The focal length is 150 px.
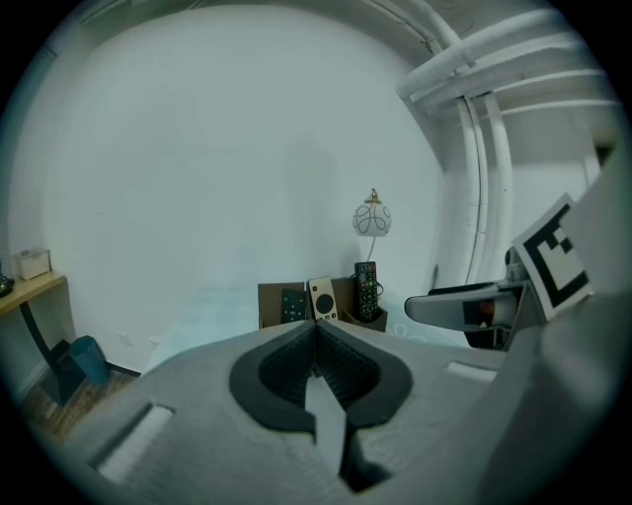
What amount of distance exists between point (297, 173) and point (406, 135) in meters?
0.79

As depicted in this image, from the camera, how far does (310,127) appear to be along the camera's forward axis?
0.55 metres

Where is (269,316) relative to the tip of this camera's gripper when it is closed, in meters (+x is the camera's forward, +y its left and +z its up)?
(0.130, 0.089, -0.062)

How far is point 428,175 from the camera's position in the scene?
0.84 meters

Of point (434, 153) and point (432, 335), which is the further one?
point (434, 153)

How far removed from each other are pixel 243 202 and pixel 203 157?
0.25 meters

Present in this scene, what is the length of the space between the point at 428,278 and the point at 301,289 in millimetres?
1194

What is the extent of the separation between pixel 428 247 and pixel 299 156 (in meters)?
1.03

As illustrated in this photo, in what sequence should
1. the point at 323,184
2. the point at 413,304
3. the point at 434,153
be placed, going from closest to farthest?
1. the point at 413,304
2. the point at 323,184
3. the point at 434,153

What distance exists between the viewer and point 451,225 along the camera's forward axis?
36.00 inches

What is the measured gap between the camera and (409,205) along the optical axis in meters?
0.81

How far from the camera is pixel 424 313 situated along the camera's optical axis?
4.93 inches

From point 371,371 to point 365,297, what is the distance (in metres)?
0.24

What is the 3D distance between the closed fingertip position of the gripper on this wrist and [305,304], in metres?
0.14

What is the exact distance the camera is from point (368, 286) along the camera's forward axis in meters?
0.29

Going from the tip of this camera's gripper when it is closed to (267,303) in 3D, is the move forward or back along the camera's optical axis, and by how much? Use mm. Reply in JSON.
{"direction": "forward", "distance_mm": 130}

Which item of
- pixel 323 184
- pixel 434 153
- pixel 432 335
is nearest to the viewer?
pixel 432 335

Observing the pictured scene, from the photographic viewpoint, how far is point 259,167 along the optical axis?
0.52 meters

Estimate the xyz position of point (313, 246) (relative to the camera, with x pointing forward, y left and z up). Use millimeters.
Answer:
(650, 9, 18)

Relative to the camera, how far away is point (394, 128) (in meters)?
0.69

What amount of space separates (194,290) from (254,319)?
1.174 feet

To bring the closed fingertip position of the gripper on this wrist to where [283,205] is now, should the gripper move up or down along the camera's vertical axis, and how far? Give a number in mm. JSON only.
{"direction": "up", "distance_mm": 233}

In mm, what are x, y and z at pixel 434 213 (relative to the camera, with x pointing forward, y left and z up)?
(910, -869, 270)

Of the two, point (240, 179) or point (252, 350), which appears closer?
point (252, 350)

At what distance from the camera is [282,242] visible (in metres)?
0.60

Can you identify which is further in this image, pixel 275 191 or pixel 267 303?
pixel 275 191

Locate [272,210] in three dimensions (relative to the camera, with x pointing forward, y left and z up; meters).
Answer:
(0.567, 0.172, 0.157)
